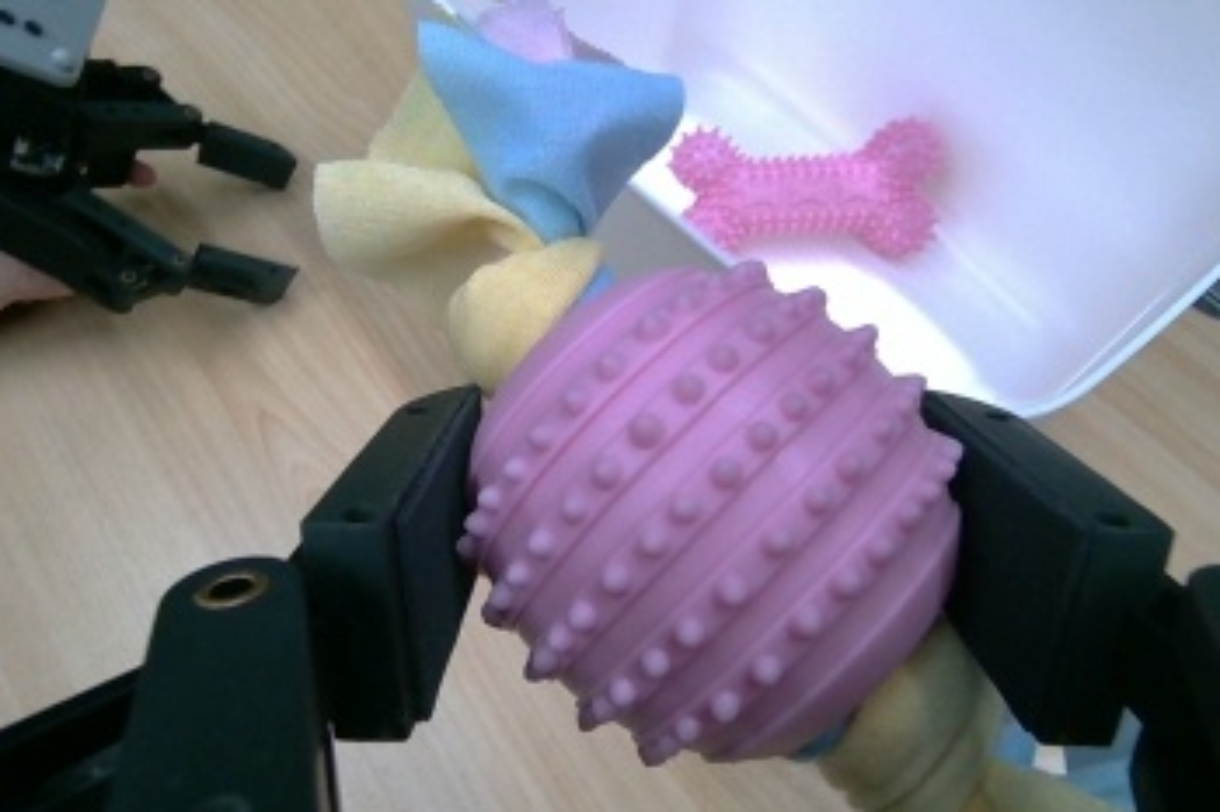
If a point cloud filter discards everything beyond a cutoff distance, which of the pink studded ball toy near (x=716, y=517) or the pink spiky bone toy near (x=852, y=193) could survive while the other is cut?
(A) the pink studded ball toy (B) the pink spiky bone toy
(A) the pink studded ball toy
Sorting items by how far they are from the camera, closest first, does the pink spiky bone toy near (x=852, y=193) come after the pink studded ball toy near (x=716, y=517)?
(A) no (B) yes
(B) yes
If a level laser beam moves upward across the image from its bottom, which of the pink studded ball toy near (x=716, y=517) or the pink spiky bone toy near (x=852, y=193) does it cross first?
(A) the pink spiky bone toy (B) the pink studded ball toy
(B) the pink studded ball toy
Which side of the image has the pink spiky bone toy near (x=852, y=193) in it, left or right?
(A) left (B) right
(B) right
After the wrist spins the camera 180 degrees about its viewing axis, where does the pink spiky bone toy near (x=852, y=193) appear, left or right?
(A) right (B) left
(B) left
